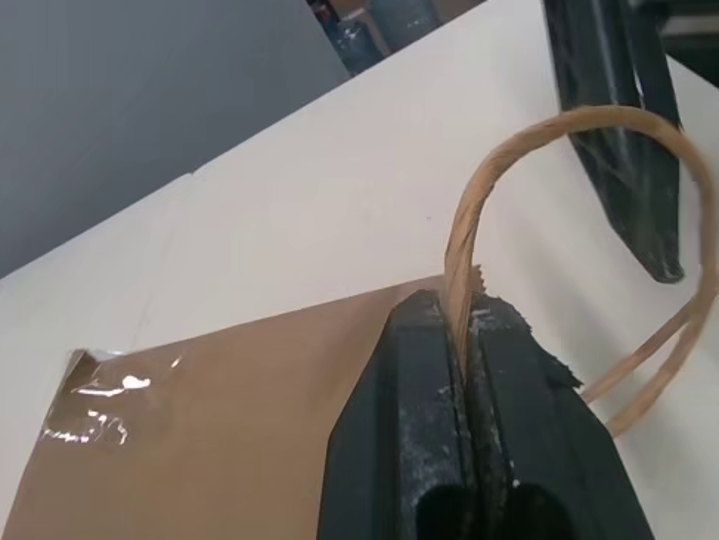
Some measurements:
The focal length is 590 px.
<question>If you measured straight from point (372, 241) to point (479, 378) with a ruler, what would you get? Give it in centimetres. Answer in JSON.</question>
<answer>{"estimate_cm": 25.6}</answer>
<question>How far does the camera sit from point (482, 427)? Give it in centimetres. Answer in JSON.</question>
<answer>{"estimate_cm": 6.6}</answer>
<question>How far from point (482, 427) is point (718, 536)? Give it in centimetres. Answer in JSON.</question>
<answer>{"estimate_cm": 12.1}</answer>
<question>Checking: how far is point (582, 406) from point (520, 384)? Give it in centimetres. Answer in JSON.</question>
<answer>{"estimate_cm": 0.8}</answer>
<question>Tell me which of point (372, 241) and point (479, 378) is more distant from the lens. Answer in JSON.</question>
<answer>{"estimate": "point (372, 241)"}</answer>
<question>quick check: point (449, 316) or point (718, 536) closer to cam? Answer in JSON.</question>
<answer>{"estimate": "point (449, 316)"}</answer>
<question>How far is point (520, 384) from me, looking through this camera? Give it in centimetres. Answer in JSON.</question>
<answer>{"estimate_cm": 6.8}</answer>
<question>Is the gap between the camera and point (582, 406) smaller than 5 centimeters? Answer in JSON.</question>
<answer>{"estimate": false}</answer>
